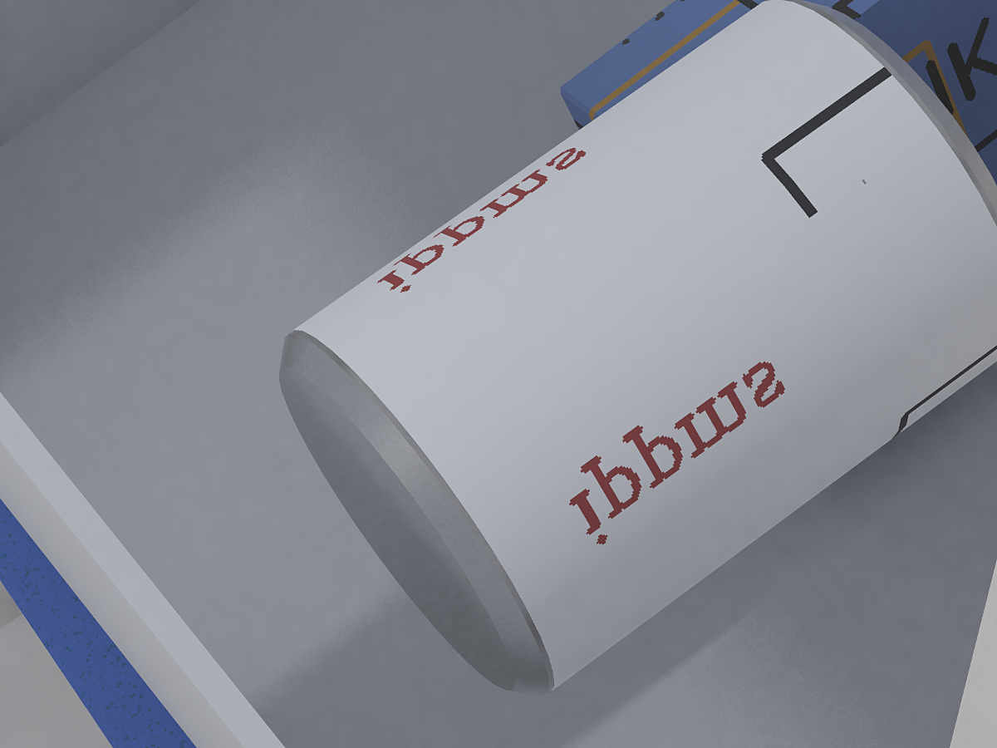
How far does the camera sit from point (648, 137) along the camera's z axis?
553 mm

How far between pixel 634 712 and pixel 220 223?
0.468 ft

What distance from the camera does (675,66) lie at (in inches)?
22.53

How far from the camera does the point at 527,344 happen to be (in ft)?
1.751

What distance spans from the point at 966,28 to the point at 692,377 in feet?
0.416

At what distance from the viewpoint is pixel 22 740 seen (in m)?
1.692

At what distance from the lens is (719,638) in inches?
26.43

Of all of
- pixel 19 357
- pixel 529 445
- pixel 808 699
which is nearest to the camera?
pixel 529 445

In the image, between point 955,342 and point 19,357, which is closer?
point 955,342

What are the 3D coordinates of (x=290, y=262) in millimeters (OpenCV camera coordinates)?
(-44, -24, 716)

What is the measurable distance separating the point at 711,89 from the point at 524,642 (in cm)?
9.7

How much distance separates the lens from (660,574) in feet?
1.795

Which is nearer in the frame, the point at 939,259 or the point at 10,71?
the point at 939,259

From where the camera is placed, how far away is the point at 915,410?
56.6cm

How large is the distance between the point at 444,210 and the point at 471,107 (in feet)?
0.083

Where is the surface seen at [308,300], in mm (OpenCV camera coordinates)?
(-40, -16, 712)

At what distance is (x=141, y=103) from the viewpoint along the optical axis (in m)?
0.736

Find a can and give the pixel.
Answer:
[655,340]
